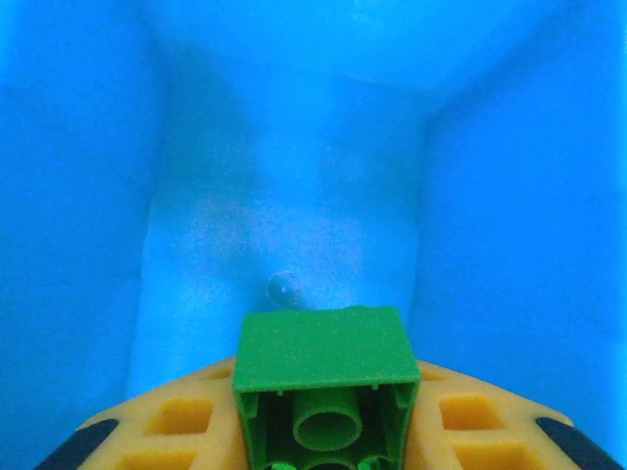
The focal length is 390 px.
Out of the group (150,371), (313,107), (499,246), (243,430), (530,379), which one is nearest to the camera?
(243,430)

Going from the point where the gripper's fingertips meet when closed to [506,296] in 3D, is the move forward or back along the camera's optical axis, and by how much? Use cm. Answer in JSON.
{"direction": "forward", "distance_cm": 3.5}

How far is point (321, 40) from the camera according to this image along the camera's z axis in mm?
167

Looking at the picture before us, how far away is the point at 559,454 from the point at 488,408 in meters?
0.013

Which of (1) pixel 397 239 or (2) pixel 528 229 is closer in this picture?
(2) pixel 528 229

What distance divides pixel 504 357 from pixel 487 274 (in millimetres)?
30

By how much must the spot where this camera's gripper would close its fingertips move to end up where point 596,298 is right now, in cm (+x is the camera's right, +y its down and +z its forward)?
(6.9, -1.9, 0.3)

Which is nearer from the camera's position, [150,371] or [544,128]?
[544,128]

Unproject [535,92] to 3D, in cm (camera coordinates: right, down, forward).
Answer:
(7.2, -4.8, 12.7)

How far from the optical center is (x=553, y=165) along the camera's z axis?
11.5cm

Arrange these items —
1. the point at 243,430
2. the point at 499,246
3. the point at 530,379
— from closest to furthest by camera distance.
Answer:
the point at 243,430 < the point at 530,379 < the point at 499,246

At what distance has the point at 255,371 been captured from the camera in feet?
0.203

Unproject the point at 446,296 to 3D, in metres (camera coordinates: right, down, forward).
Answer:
(0.055, 0.026, 0.165)

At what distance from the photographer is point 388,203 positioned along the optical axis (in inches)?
7.57

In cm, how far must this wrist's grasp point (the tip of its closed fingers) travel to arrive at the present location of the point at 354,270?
9.6

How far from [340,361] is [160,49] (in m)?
0.153

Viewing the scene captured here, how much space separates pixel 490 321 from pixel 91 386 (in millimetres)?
139

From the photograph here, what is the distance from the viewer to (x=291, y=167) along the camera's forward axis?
0.609 feet

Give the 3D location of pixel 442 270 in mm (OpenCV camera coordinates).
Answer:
(55, 16, 170)

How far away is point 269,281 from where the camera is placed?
17.9cm

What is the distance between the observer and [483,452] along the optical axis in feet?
0.185

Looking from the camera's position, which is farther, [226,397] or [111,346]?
[111,346]

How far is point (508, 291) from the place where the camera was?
128mm

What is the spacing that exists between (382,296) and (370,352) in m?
0.125

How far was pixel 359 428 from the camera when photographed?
0.227 ft

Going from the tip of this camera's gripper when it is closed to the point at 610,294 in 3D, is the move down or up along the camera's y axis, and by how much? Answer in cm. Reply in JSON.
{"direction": "up", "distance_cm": 2.1}

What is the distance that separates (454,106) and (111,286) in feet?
0.538
